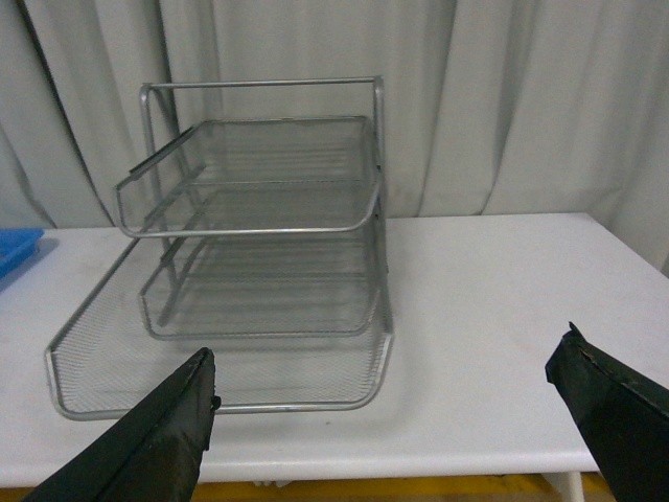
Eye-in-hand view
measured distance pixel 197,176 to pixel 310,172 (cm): 18.6
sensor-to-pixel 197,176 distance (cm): 62.7
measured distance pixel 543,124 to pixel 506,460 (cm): 50.7
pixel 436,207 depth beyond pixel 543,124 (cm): 10.3
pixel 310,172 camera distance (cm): 70.6
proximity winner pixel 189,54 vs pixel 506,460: pixel 506,460
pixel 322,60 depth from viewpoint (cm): 61.0
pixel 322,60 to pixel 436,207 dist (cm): 31.4
